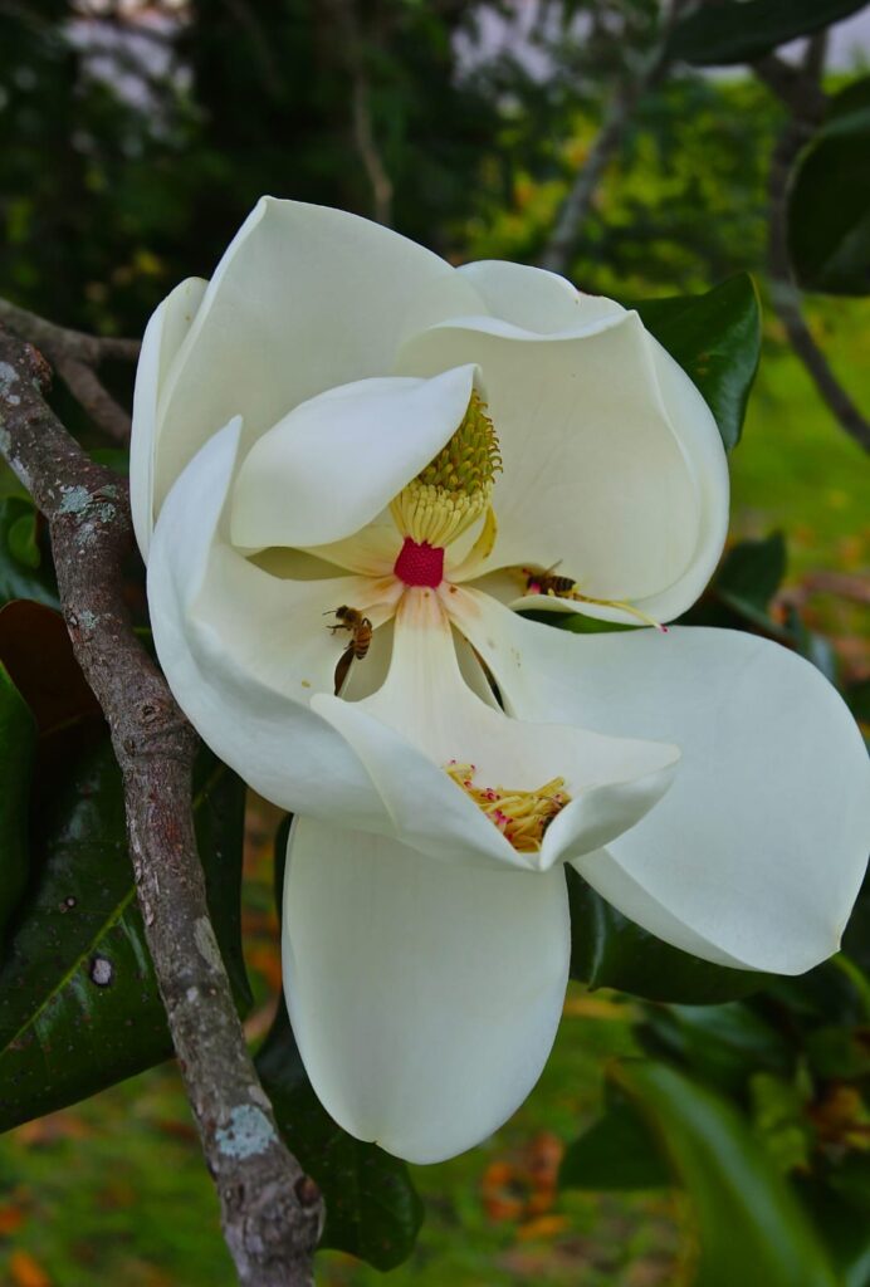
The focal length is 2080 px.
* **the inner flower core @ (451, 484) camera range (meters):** 0.553
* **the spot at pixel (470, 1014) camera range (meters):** 0.518
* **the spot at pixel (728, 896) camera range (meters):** 0.523
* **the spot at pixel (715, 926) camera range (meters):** 0.520
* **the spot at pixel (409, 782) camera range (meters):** 0.463
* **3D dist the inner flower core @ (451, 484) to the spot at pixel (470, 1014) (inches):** 5.5
